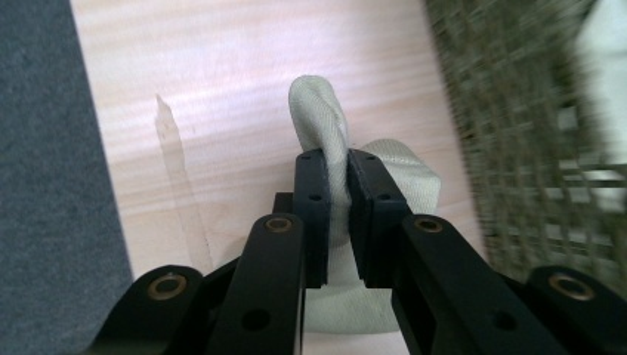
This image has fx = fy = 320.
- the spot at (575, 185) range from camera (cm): 11.4
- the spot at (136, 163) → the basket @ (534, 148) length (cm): 17.6
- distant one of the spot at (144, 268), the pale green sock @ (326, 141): spot at (144, 268)
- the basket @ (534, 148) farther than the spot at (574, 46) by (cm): 2.3
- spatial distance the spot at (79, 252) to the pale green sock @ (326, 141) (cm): 82.6
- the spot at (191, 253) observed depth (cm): 15.5
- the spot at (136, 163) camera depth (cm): 15.5
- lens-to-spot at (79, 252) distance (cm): 71.7
